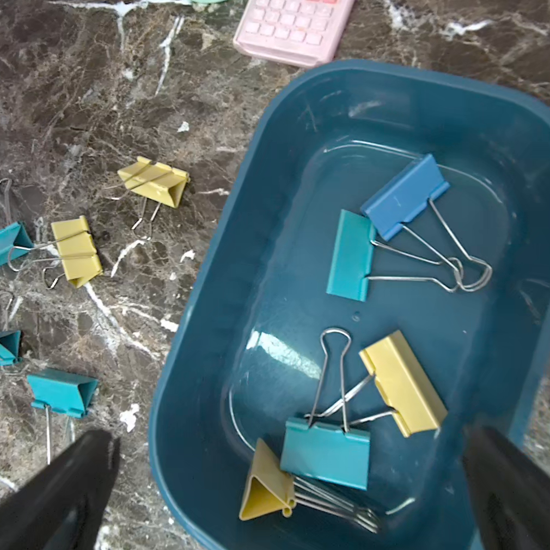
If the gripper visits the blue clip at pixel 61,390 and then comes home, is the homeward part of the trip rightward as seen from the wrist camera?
yes
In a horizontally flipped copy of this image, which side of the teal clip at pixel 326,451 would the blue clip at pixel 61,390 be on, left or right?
right
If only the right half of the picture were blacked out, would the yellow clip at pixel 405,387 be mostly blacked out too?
yes
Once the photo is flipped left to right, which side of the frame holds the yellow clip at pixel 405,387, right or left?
left
